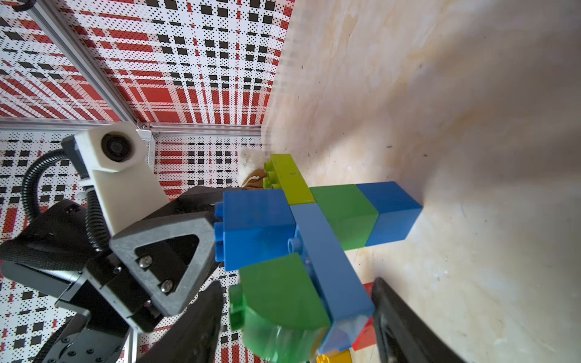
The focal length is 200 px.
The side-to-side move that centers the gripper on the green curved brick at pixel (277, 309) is 6 mm left.
